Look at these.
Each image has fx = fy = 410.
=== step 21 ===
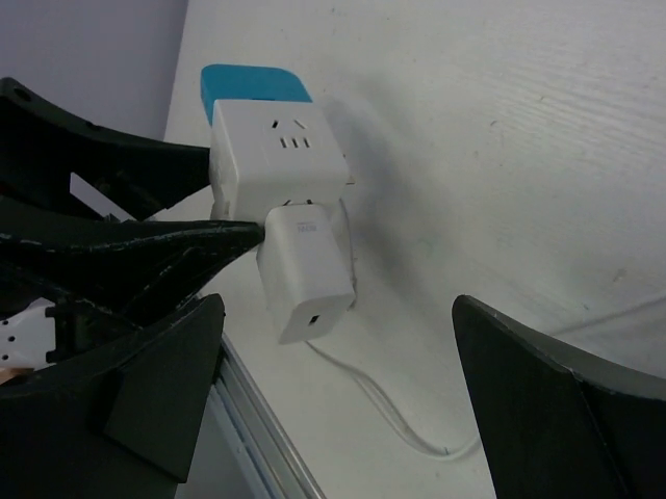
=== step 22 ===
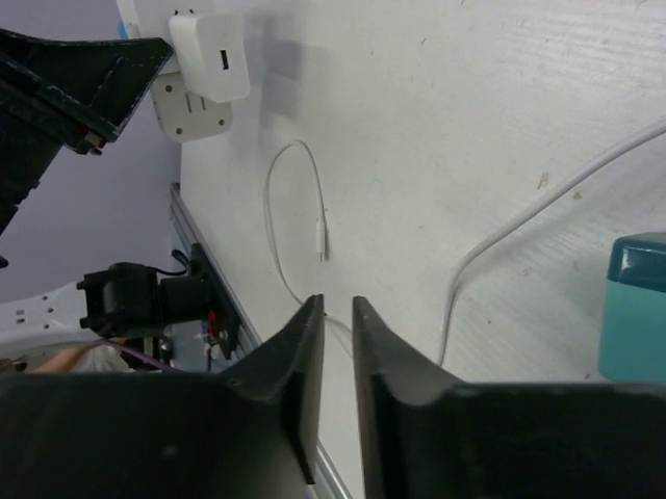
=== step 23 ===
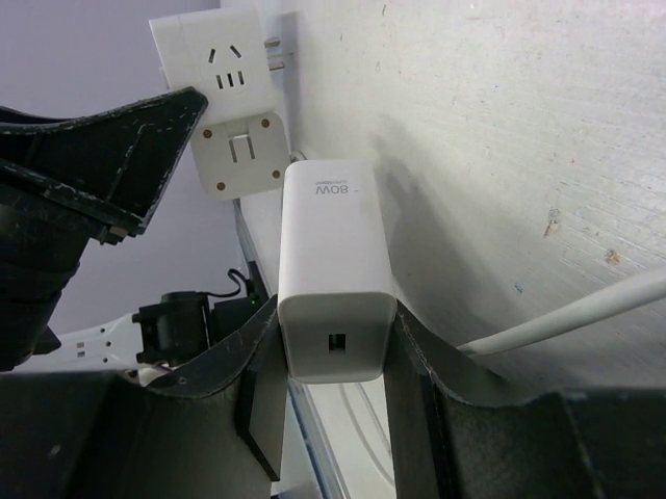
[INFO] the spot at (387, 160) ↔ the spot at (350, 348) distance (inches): 3
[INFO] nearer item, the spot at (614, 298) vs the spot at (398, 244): spot at (614, 298)
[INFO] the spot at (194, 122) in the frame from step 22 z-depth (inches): 14
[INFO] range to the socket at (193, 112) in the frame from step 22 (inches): 13
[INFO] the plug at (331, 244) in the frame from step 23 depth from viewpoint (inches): 4
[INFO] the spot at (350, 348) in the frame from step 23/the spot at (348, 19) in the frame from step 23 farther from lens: spot at (348, 19) in the frame from step 23
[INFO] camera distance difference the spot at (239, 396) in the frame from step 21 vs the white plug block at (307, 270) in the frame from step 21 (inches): 10
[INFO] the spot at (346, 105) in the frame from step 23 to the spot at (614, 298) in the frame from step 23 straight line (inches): 6
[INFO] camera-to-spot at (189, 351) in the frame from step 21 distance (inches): 5
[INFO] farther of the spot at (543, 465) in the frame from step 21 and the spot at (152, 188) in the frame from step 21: spot at (152, 188) in the frame from step 21
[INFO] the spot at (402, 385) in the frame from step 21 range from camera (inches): 11
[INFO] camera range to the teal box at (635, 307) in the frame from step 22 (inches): 4
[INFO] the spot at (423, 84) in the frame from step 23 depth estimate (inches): 5
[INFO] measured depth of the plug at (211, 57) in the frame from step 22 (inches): 11
